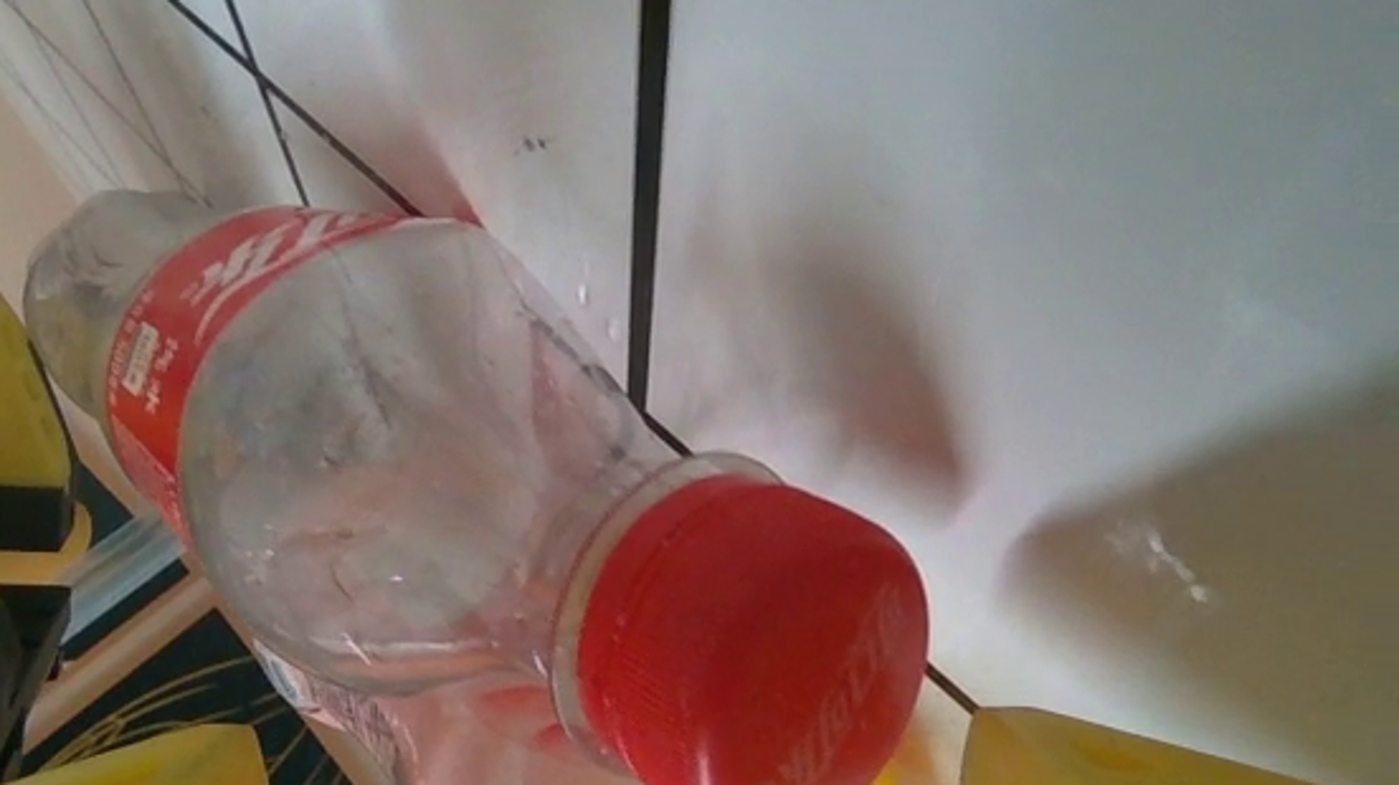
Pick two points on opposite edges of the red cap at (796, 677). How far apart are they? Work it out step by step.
Physical span: about 3.2 cm
Opposite edges: (598, 578), (904, 731)
Span in pixels = sqrt((904 - 598)^2 + (731 - 578)^2) = 342 px
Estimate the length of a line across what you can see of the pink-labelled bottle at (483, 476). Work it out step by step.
Physical span: about 5.5 cm
Opposite edges: (331, 680), (584, 344)
Span in pixels = sqrt((584 - 331)^2 + (680 - 344)^2) = 421 px
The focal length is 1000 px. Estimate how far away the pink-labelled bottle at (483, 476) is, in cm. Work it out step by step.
Distance = focal length * physical span / span in pixels = 1000 * 5.5 / 421 = 13.1 cm
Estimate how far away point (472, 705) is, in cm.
15.2
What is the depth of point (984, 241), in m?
0.07
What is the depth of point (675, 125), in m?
0.10
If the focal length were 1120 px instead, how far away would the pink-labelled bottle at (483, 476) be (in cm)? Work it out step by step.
Distance = focal length * physical span / span in pixels = 1120 * 5.5 / 421 = 14.6 cm
